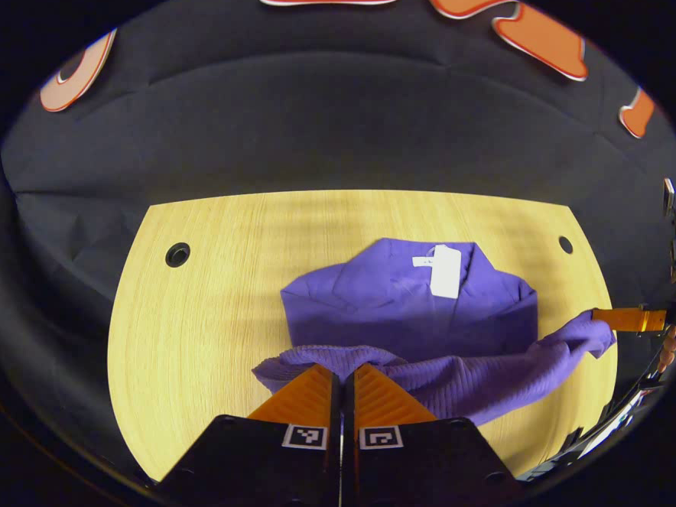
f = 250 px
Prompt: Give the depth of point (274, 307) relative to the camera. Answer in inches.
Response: Close to 14.2 inches.

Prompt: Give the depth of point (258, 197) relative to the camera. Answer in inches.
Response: Close to 18.9 inches.

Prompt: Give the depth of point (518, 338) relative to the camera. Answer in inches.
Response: Close to 12.3 inches.

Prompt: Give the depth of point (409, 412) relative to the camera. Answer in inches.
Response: Close to 3.2 inches.

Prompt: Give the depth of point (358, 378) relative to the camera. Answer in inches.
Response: Close to 4.6 inches.

